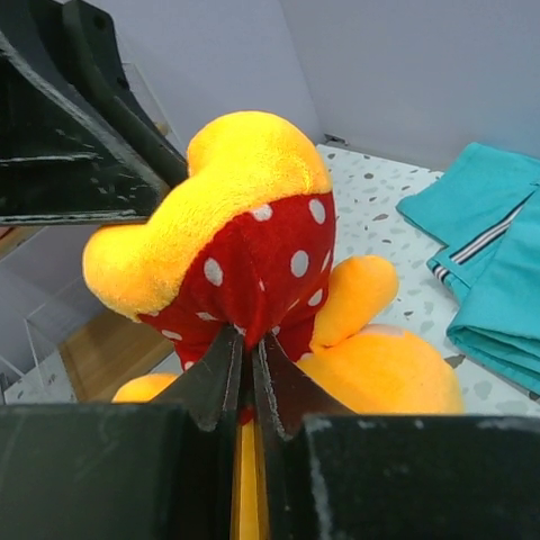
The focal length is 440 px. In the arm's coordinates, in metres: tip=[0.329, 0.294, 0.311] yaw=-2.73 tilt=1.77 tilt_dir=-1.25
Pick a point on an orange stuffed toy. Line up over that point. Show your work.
Orange stuffed toy: at (234, 250)
Going straight down, the gripper lands at: (247, 329)
Gap right in the picture ≈ 0.012 m, after correcting for the viewing angle (in raw pixels, the point is left of the landing spot)
Gap up in the picture ≈ -0.006 m, after correcting for the viewing angle (in raw pixels, the point is above the landing spot)
Picture right, in the arm's axes = (cos(yaw), sin(yaw)) = (cos(-2.73), sin(-2.73)) = (-0.916, -0.400)
Picture up, in the arm's axes = (-sin(yaw), cos(yaw)) = (0.400, -0.916)
Move = gap right × picture right + gap up × picture up = 0.012 × (-0.916, -0.400) + (-0.006) × (0.400, -0.916) = (-0.013, 0.001) m
Goal = tip + move = (0.329, 0.294) + (-0.013, 0.001) = (0.316, 0.295) m
Length of the move = √((-0.013)² + 0.001²) = 0.013 m
Lined up before moving (within 0.02 m)? 0.013 < 0.02, so yes
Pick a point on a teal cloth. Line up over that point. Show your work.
Teal cloth: at (527, 289)
Going straight down, the gripper lands at: (247, 329)
Gap right in the picture ≈ 0.173 m
Gap up in the picture ≈ 0.203 m
Picture right, in the arm's axes = (cos(yaw), sin(yaw)) = (cos(-2.73), sin(-2.73)) = (-0.916, -0.400)
Picture up, in the arm's axes = (-sin(yaw), cos(yaw)) = (0.400, -0.916)
Move = gap right × picture right + gap up × picture up = 0.173 × (-0.916, -0.400) + 0.203 × (0.400, -0.916) = (-0.077, -0.255) m
Goal = tip + move = (0.329, 0.294) + (-0.077, -0.255) = (0.252, 0.039) m
Length of the move = √((-0.077)² + (-0.255)²) = 0.266 m
Lined up before moving (within 0.02 m)? 0.266 ≥ 0.02, so no
